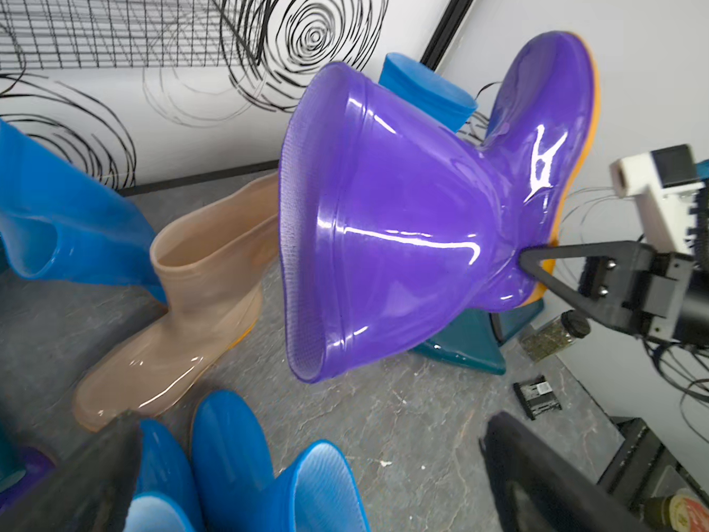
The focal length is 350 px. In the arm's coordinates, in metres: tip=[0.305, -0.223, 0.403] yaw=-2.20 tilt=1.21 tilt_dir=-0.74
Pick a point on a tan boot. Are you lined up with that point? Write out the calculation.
Tan boot: at (196, 297)
Going straight down, the gripper lands at: (209, 526)
Offset right in the picture: about -0.051 m
Offset up in the picture: about 0.133 m
Picture right, in the arm's axes = (cos(yaw), sin(yaw)) = (cos(-2.20), sin(-2.20)) = (-0.589, -0.808)
Picture up, in the arm's axes = (-sin(yaw), cos(yaw)) = (0.808, -0.589)
Move = offset right * picture right + offset up * picture up = -0.051 * (-0.589, -0.808) + 0.133 * (0.808, -0.589) = (0.138, -0.037) m
Goal = tip + move = (0.305, -0.223) + (0.138, -0.037) = (0.443, -0.260) m
Distance to move = sqrt(0.138^2 + (-0.037)^2) = 0.143 m
Lined up (within 0.02 m)? 0.143 >= 0.02, so no
